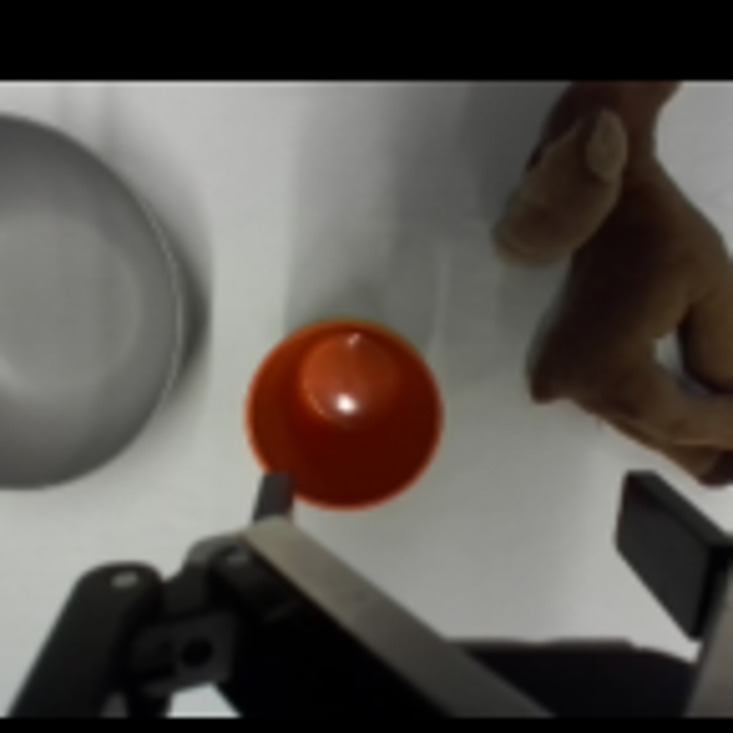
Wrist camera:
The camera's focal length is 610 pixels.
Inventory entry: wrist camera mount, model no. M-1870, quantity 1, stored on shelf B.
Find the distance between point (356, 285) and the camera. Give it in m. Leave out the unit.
0.339
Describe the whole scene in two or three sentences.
A gripper with dark jaws reaches over a pale surface, seen from above. An orange cup sits near the middle, with part of a round grey dish at the left edge. A person's hand comes into view on the right.
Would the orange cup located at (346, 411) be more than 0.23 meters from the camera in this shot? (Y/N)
Y
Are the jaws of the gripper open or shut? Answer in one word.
Open
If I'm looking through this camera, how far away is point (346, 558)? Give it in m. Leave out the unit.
0.359
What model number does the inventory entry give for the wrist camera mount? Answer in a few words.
M-1870
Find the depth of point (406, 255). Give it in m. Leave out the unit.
0.337
